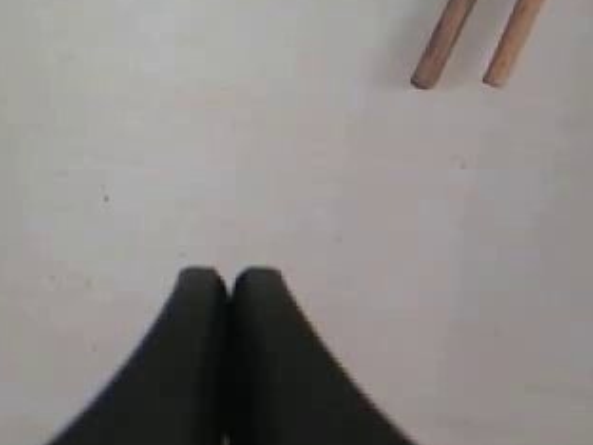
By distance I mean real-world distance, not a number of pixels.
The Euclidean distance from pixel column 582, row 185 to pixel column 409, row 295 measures 2.3 inches.
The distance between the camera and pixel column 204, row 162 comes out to 11.1 inches.
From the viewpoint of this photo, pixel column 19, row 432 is 12.0 inches away.
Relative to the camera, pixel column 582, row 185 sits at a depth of 10.7 inches.
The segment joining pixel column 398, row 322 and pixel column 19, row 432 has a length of 5.0 inches.
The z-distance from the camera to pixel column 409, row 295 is 11.1 inches.
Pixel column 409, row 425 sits 11.4 inches from the camera.
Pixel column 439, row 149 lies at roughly 10.8 inches from the camera.
